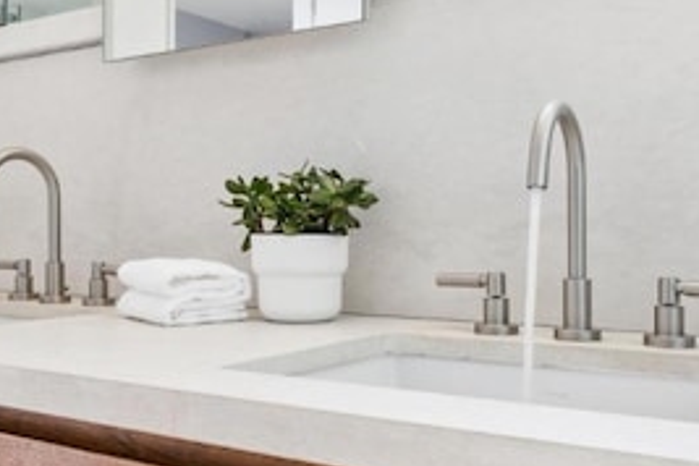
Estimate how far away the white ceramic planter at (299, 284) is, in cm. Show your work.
Edges: (249, 261), (349, 261)
Physical size: about 13.8 cm
Size in the image = 349 - 249 = 100 px
Focal length: about 870 px
Distance from the camera = focal length * physical size / size in the image = 870 * 13.8 / 100 = 120.1 cm
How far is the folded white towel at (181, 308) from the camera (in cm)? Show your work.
Edges: (114, 307), (248, 313)
Physical size: about 18.5 cm
Size in the image = sqrt((248 - 114)^2 + (313 - 307)^2) = 134 px
Distance from the camera = focal length * physical size / size in the image = 870 * 18.5 / 134 = 120.1 cm
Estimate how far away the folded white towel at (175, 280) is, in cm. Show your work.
Edges: (116, 276), (250, 279)
Physical size: about 18.7 cm
Size in the image = sqrt((250 - 116)^2 + (279 - 276)^2) = 134 px
Distance from the camera = focal length * physical size / size in the image = 870 * 18.7 / 134 = 121.4 cm
